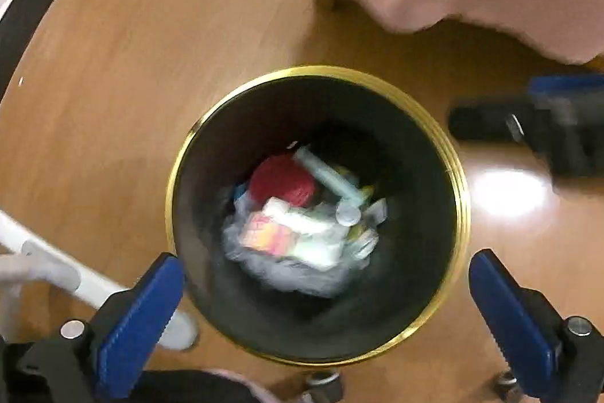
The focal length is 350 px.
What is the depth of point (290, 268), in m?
0.407
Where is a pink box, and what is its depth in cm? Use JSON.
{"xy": [266, 236], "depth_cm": 40.1}
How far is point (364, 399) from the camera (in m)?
0.446
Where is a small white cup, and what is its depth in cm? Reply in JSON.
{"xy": [348, 212], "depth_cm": 42.9}
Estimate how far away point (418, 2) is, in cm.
35.9
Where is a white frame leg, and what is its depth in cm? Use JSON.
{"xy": [34, 259], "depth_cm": 38.7}
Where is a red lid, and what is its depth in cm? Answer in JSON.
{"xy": [281, 179], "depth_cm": 43.3}
